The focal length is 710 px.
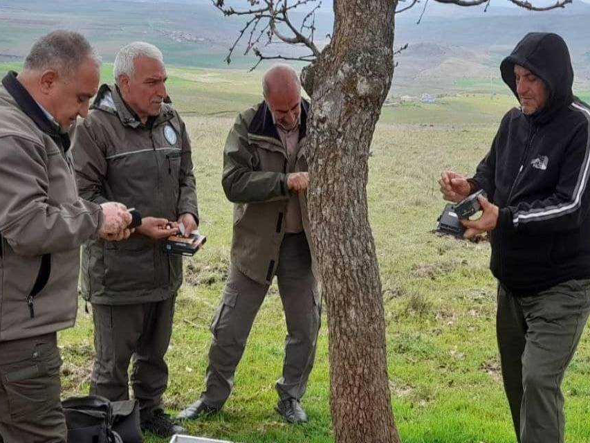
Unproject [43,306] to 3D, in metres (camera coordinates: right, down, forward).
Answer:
(-1.16, 0.40, 3.40)

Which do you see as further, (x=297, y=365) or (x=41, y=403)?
(x=297, y=365)

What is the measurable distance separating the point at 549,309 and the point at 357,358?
112 centimetres

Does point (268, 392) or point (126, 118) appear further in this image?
point (268, 392)

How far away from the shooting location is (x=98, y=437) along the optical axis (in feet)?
13.0

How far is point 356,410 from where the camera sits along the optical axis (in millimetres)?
4002

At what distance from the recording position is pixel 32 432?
3.46 m

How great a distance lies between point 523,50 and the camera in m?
3.97

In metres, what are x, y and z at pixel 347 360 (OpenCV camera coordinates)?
(0.29, 0.77, 3.95)

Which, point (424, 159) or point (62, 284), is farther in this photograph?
point (424, 159)

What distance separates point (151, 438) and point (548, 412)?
2.71m

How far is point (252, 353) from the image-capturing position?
7.32 meters

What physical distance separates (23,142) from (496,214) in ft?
7.94

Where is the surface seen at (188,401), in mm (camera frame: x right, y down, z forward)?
(-892, 1517, 6086)

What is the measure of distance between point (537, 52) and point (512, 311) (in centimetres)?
155

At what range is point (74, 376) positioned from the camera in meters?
6.57

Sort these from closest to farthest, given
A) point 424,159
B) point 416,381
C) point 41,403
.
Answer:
point 41,403 → point 416,381 → point 424,159

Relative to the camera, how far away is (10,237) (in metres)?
3.14

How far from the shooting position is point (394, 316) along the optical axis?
8.83m

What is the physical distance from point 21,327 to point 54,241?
44 centimetres

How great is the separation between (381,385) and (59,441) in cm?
170

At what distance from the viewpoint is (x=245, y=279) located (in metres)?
5.50

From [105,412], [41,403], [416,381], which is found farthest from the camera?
[416,381]
